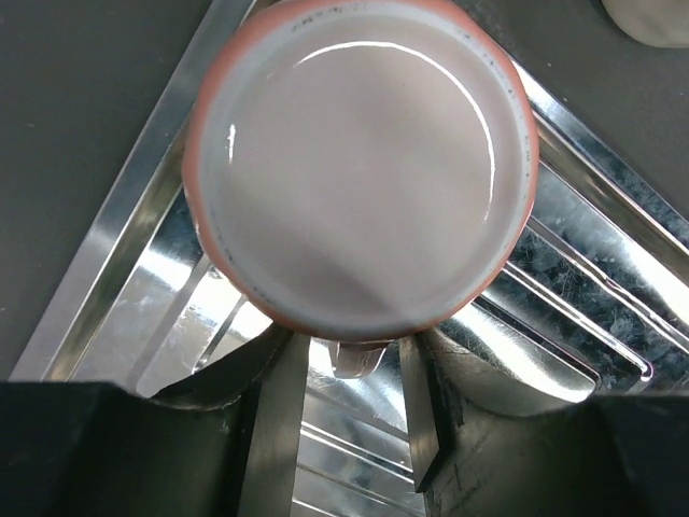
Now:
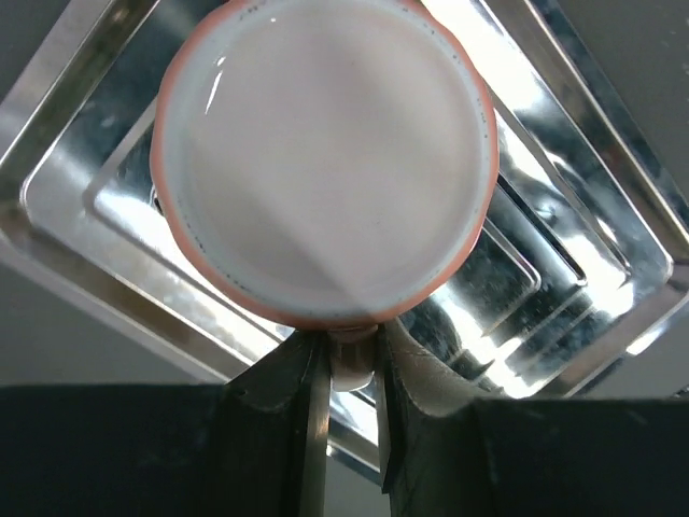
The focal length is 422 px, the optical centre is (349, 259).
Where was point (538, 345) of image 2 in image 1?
hidden
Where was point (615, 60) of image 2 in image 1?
[656, 160]
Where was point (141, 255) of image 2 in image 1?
hidden
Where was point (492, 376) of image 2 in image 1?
hidden
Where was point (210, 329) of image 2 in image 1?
hidden
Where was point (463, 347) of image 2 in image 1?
hidden
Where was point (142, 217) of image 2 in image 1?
hidden
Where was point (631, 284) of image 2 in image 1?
out of view
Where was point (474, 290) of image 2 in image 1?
hidden
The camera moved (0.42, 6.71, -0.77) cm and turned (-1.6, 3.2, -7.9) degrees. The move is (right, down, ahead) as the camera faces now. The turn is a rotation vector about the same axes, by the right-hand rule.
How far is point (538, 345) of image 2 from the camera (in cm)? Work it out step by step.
Same point in image 1: hidden, so can't triangulate
Depth by eye ~ 27.5 cm
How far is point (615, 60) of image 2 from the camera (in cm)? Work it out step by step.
Same point in image 1: (656, 160)
Lens distortion: small
Corrected for the turn = (656, 160) rotated by (1.6, -3.2, 7.9) degrees = (634, 192)
Shift in y = 192 - 60 = 132 px
Pixels from centre = 192 - 259 = -67 px
Depth = (focal length * move down - pixels from centre * move ahead) / shift = (422 * 6.71 - (-67) * (-0.77)) / 132 = (2831.62 - 51.59) / 132 = 2780.03 / 132 = 21.1 cm
